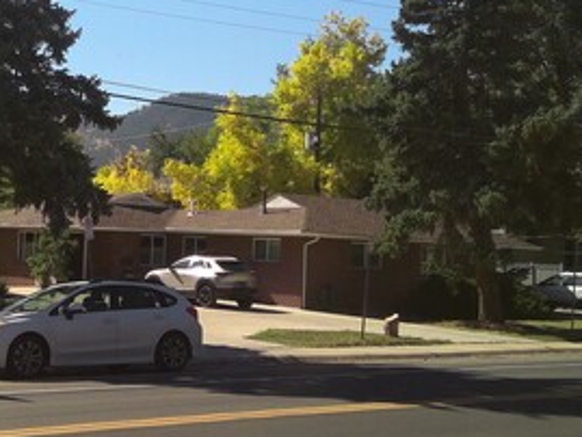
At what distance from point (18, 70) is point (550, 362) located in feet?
42.0

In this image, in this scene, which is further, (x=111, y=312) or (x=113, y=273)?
(x=113, y=273)

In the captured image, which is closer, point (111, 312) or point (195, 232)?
point (111, 312)

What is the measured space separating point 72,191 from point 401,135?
13930 millimetres

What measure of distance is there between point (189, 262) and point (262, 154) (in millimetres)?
22601

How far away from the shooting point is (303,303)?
3745 cm

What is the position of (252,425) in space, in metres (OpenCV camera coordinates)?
(-0.45, 2.28, 11.41)

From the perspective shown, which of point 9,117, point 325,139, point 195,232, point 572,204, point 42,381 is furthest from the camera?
point 325,139

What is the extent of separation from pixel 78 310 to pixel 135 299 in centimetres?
117

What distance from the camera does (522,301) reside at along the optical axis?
38.7 metres

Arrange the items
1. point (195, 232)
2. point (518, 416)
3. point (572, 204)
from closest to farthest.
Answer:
point (518, 416)
point (572, 204)
point (195, 232)

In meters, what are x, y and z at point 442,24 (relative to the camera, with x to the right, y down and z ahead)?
(4.62, -5.99, 31.90)

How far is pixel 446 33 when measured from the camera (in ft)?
104

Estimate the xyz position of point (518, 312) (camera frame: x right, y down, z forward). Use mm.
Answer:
(8125, 3370, 38687)

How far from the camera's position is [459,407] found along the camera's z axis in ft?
44.7

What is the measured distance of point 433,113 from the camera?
3190cm

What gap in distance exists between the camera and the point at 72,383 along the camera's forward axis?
15.3 metres

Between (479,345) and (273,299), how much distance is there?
13.0m

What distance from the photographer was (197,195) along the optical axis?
6197cm

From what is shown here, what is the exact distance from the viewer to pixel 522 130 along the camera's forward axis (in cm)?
3015

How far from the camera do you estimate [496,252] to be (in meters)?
33.3

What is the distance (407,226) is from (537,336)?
4.85m

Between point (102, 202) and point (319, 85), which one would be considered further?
point (319, 85)
